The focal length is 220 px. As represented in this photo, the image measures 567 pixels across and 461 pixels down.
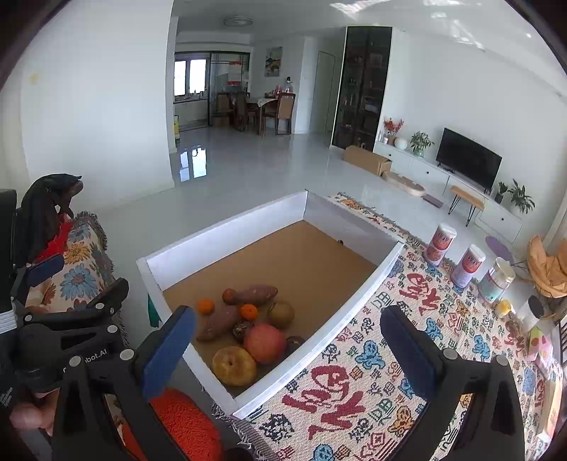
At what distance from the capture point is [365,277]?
499 millimetres

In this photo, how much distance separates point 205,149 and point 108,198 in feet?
6.10

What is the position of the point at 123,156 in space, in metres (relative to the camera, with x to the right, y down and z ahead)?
(-1.418, -0.755, 1.382)

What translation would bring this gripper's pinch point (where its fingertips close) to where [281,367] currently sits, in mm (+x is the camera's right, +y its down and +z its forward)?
(-8, 116, 110)

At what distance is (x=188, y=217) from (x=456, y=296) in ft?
5.54

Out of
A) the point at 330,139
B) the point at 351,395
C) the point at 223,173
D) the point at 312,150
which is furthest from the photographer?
the point at 330,139

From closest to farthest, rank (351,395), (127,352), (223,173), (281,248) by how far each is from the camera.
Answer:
(127,352), (351,395), (281,248), (223,173)

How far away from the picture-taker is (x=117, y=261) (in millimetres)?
1116

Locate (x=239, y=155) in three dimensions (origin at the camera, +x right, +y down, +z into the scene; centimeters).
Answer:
(-65.3, -121.9, 278.3)

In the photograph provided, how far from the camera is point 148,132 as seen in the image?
143.1 cm

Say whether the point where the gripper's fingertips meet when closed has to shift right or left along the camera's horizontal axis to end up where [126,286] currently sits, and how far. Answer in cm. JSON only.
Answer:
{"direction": "left", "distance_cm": 13.5}

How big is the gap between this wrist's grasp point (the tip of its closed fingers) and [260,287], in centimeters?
28.7

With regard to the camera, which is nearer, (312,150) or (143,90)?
(143,90)

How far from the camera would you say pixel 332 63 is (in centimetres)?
355.5

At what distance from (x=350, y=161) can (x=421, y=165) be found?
103.1cm

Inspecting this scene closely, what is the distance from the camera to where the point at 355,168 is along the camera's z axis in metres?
2.78

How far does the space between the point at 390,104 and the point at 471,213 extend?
1.87 m

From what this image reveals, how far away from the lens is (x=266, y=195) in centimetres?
193.4

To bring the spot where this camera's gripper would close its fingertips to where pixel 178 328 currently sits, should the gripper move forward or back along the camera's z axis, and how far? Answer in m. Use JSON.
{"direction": "back", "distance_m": 0.041}

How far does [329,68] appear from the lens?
3.59 metres

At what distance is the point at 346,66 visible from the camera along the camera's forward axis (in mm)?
2530

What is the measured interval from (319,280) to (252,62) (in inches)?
239.46

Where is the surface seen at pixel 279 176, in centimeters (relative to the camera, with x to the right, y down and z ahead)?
(-8.0, -72.3, 228.4)

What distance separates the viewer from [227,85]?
14.315ft

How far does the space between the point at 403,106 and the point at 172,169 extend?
3.23m

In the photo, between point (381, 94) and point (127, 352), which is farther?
point (381, 94)
